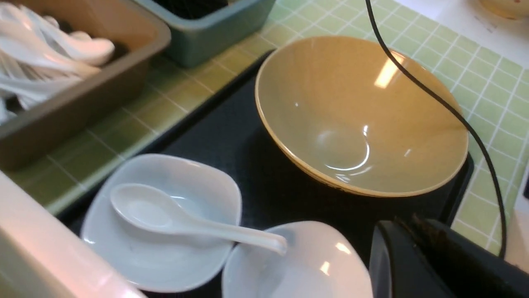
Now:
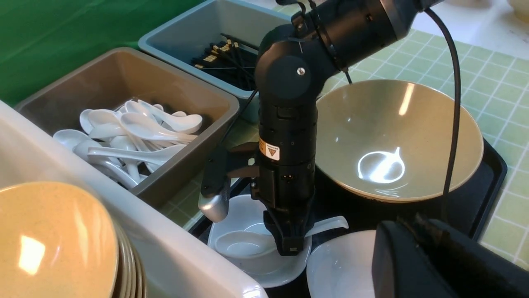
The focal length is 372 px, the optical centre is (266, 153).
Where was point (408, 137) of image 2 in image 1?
[379, 115]
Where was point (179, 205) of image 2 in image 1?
[63, 164]
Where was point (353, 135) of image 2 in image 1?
[313, 102]
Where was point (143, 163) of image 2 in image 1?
[15, 96]
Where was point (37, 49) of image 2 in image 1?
out of view
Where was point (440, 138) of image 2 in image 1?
[414, 121]
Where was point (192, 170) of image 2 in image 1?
[92, 117]
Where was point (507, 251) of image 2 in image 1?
hidden
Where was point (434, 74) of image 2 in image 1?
[399, 47]
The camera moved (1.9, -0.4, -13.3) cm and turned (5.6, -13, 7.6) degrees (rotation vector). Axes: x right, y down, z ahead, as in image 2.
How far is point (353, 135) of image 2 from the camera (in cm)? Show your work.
Match in image 1: (313, 102)
Lens distortion: small
Without the rotation = (313, 102) rotated by (-5.6, 13, -7.6) degrees = (397, 125)
Shift in x = 397 − 353 = 44 px
Pixels from centre = 397 − 266 = 131 px
Depth = (focal length × move right − pixels from centre × move ahead) ÷ shift = (372 × 1.9 − 131 × (-13.3)) ÷ 44 = (706.8 − (-1742.3)) ÷ 44 = 2449.1 ÷ 44 = 55.7 cm
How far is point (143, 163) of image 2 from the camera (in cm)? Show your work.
Match in image 1: (15, 96)
Lens distortion: small
Without the rotation = (15, 96) rotated by (-5.6, 13, -7.6) degrees = (122, 162)
Shift in x = 122 − 143 = -21 px
Pixels from centre = 122 − 266 = -144 px
Depth = (focal length × move right − pixels from centre × move ahead) ÷ shift = (372 × 1.9 − (-144) × (-13.3)) ÷ (-21) = (706.8 − 1915.2) ÷ (-21) = -1208.4 ÷ (-21) = 57.5 cm
